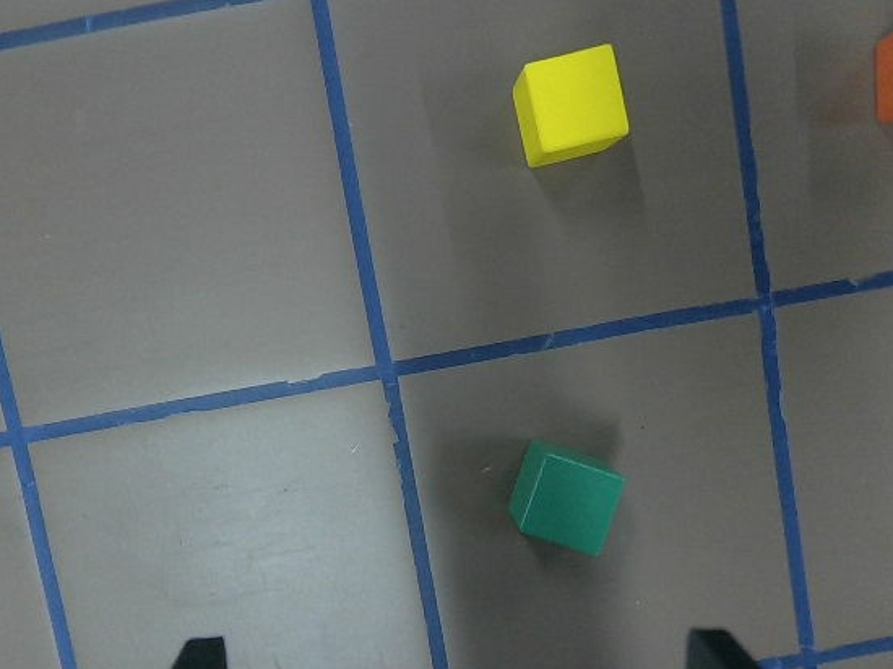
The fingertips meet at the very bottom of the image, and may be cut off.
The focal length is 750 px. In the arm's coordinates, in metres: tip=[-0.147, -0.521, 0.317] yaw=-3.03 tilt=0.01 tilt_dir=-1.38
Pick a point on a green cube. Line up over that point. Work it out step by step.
Green cube: at (569, 502)
Where the gripper would land: (413, 423)
Offset right in the picture ≈ 0.089 m
Offset up in the picture ≈ -0.039 m
Picture right, in the arm's axes = (cos(yaw), sin(yaw)) = (cos(-3.03), sin(-3.03)) = (-0.994, -0.111)
Picture up, in the arm's axes = (-sin(yaw), cos(yaw)) = (0.111, -0.994)
Move = offset right × picture right + offset up × picture up = 0.089 × (-0.994, -0.111) + (-0.039) × (0.111, -0.994) = (-0.093, 0.029) m
Goal = tip + move = (-0.147, -0.521) + (-0.093, 0.029) = (-0.240, -0.492) m
Distance to move = √((-0.093)² + 0.029²) = 0.097 m
Lined up to begin with (within 0.02 m)? 0.097 ≥ 0.02, so no
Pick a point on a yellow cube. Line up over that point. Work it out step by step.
Yellow cube: at (572, 106)
Where the gripper would land: (413, 423)
Offset right in the picture ≈ 0.088 m
Offset up in the picture ≈ 0.183 m
Picture right, in the arm's axes = (cos(yaw), sin(yaw)) = (cos(-3.03), sin(-3.03)) = (-0.994, -0.111)
Picture up, in the arm's axes = (-sin(yaw), cos(yaw)) = (0.111, -0.994)
Move = offset right × picture right + offset up × picture up = 0.088 × (-0.994, -0.111) + 0.183 × (0.111, -0.994) = (-0.067, -0.192) m
Goal = tip + move = (-0.147, -0.521) + (-0.067, -0.192) = (-0.214, -0.713) m
Distance to move = √((-0.067)² + (-0.192)²) = 0.203 m
Lined up to begin with (within 0.02 m)? 0.203 ≥ 0.02, so no
